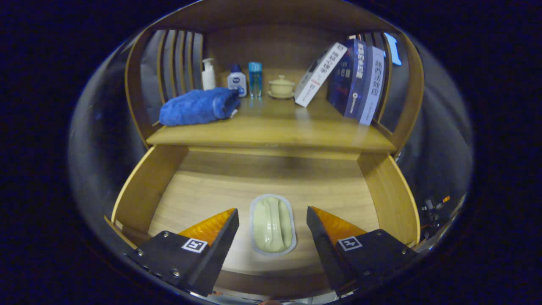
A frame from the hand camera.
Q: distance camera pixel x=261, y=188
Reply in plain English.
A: 281 millimeters, roughly.
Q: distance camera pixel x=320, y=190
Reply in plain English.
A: 278 millimeters, roughly.
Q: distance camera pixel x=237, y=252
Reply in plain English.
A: 173 millimeters, roughly.
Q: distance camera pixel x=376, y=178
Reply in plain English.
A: 247 millimeters, roughly.
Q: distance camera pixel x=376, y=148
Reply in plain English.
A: 214 millimeters, roughly.
